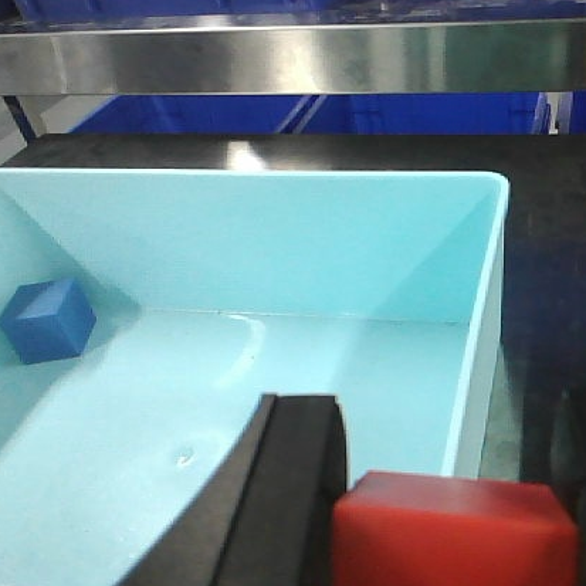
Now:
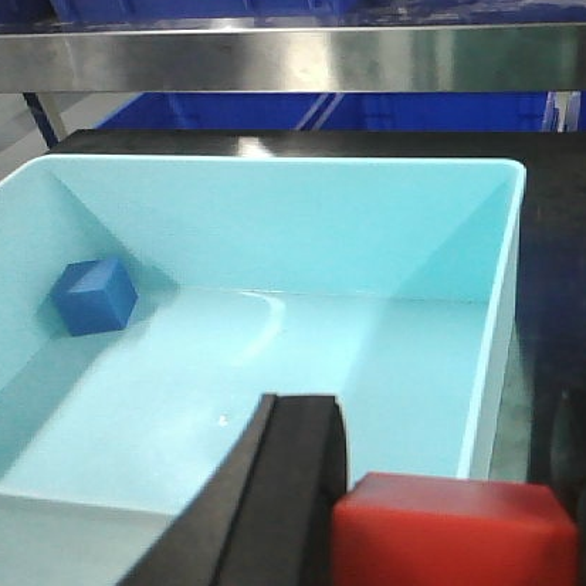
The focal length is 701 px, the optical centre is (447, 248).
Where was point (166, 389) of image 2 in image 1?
[123, 424]
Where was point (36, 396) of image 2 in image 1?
out of view
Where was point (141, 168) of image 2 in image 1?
[95, 182]
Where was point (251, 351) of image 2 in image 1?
[217, 379]
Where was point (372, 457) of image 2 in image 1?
hidden
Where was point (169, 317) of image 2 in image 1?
[130, 341]
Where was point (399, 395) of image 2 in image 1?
[375, 429]
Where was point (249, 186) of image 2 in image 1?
[211, 201]
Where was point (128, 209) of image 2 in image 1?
[83, 226]
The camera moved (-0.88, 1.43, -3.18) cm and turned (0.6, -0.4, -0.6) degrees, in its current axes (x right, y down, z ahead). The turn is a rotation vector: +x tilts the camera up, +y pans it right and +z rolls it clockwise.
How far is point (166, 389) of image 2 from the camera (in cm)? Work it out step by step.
In image 1: (123, 424)
Lens distortion: small
With the camera's turn undone = (123, 424) rotated by (-0.6, 0.4, 0.6) degrees = (126, 428)
Shift in x = 126 − 166 = -40 px
Pixels from centre = 126 − 447 = -321 px
Depth = (focal length × move right − pixels from centre × move ahead) ÷ shift = (701 × (-0.88) − (-321) × (-3.18)) ÷ (-40) = (-616.88 − 1020.78) ÷ (-40) = -1637.66 ÷ (-40) = 40.9 cm
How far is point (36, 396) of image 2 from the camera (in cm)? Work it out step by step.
In image 1: out of view, so can't triangulate
Estimated depth ≈ 42.0 cm
